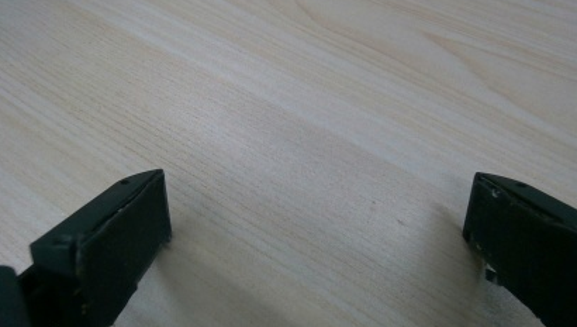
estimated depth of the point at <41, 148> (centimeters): 12.9
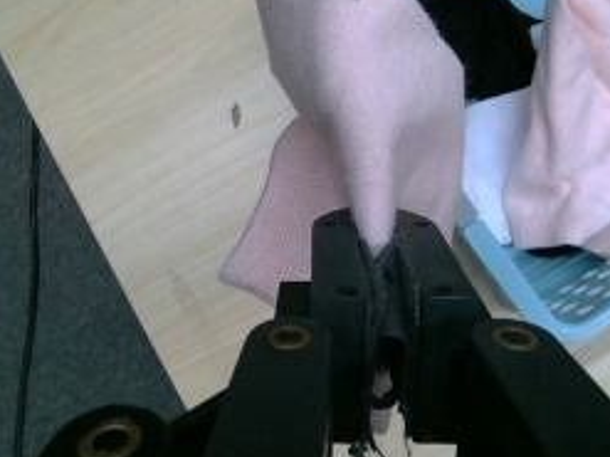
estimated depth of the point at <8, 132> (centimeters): 102.1
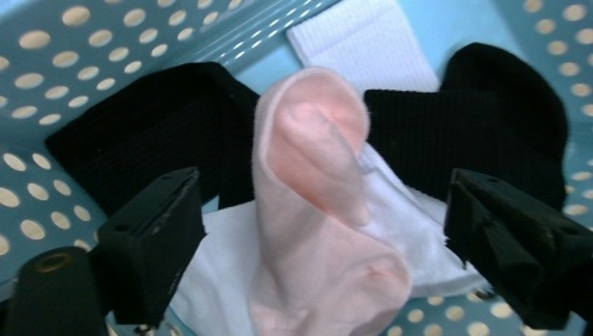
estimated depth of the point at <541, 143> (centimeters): 17.8
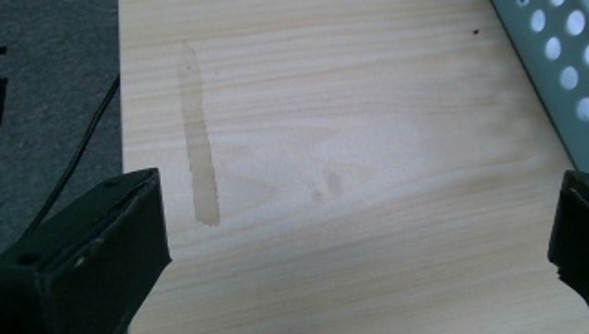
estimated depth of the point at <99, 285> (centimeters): 6.9
